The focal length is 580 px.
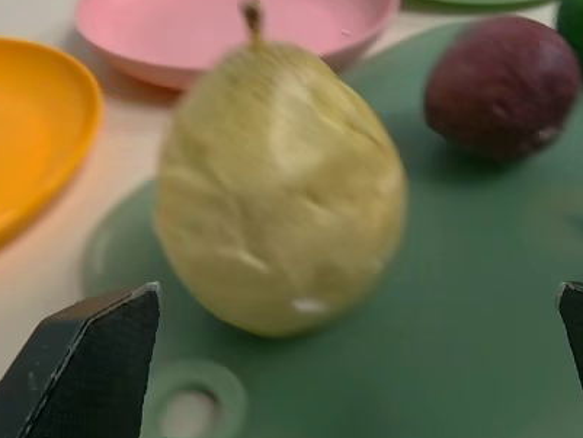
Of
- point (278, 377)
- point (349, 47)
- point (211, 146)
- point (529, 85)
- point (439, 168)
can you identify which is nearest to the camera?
point (211, 146)

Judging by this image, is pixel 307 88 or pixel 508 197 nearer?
pixel 307 88

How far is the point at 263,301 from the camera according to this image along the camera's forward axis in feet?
0.500

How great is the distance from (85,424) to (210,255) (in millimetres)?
80

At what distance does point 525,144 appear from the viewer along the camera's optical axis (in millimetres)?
219

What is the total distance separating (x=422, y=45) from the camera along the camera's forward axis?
1.130 feet

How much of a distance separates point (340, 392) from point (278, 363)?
0.072 ft

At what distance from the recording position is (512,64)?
21.3 centimetres

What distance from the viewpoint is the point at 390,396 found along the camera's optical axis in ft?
0.547

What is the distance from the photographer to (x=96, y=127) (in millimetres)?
265

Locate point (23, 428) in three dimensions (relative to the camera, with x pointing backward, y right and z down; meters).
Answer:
(-0.059, -0.028, 0.022)

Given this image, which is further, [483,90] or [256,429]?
[483,90]

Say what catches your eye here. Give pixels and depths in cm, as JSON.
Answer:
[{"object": "pear", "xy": [279, 192], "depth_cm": 13.9}]

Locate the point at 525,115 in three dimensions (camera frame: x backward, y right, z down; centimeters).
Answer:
(-21.2, 8.6, -3.8)

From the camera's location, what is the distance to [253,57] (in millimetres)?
147

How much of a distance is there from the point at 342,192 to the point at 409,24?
0.862ft

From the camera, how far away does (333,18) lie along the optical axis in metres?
0.377

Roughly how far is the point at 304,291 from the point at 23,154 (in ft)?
0.603
